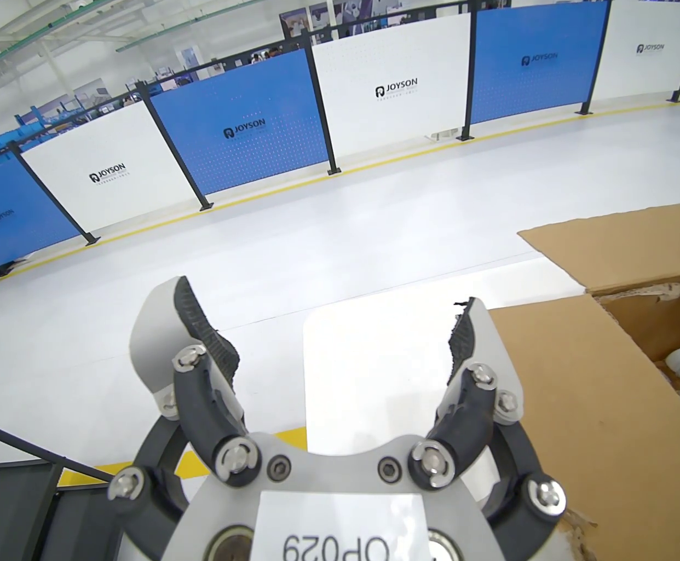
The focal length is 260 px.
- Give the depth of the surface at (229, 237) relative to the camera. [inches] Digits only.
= 84.3
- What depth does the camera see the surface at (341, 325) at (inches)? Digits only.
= 18.9
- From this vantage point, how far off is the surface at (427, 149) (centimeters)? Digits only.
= 277.3
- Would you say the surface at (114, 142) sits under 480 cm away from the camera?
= yes
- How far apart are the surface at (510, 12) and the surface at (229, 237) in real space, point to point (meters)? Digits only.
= 3.151
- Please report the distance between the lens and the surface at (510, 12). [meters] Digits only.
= 2.157
